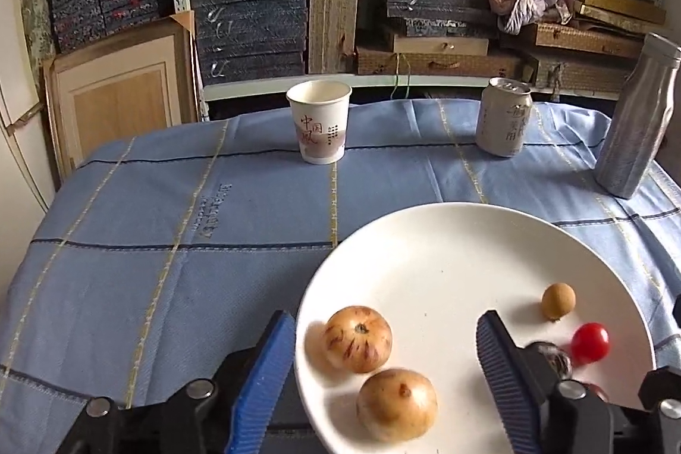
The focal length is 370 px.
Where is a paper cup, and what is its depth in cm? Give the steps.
Position in the image: (318, 121)
Opposite edges: (293, 121), (347, 121)
Apparent size = 347 - 293 = 54 px
Physical size ≈ 6.0 cm
Depth = focal length × physical size / apparent size = 370 × 6.0 / 54 = 41.1 cm
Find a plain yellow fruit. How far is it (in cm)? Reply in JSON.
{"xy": [396, 404], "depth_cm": 17.7}
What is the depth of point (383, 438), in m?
0.178
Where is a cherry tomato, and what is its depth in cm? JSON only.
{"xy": [590, 343], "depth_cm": 21.9}
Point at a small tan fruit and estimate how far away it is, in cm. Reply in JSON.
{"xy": [558, 300], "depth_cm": 25.1}
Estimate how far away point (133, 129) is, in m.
0.996
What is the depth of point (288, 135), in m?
0.460
